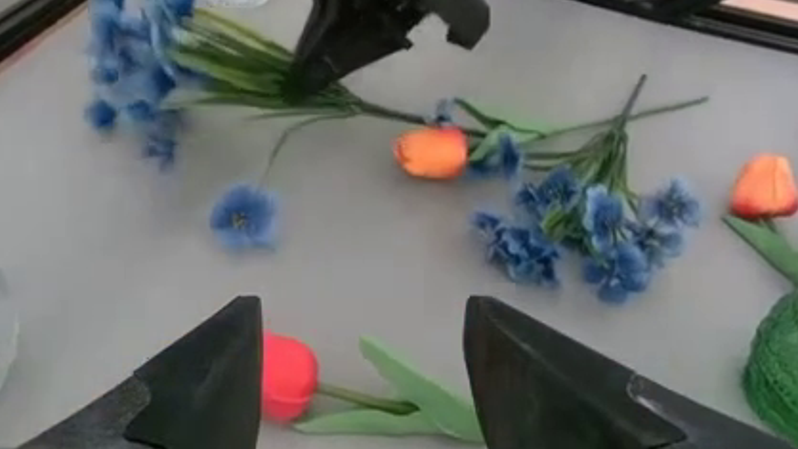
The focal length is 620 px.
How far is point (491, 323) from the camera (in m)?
0.09
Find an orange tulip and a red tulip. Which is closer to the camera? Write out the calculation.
Orange tulip: pixel (430, 148), depth ≈ 38.5 cm
Red tulip: pixel (291, 363), depth ≈ 26.5 cm
Comparison: 26.5 < 38.5
Answer: red tulip
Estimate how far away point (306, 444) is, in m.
0.27
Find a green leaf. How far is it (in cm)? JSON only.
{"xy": [447, 407], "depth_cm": 27.0}
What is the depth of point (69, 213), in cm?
35.3
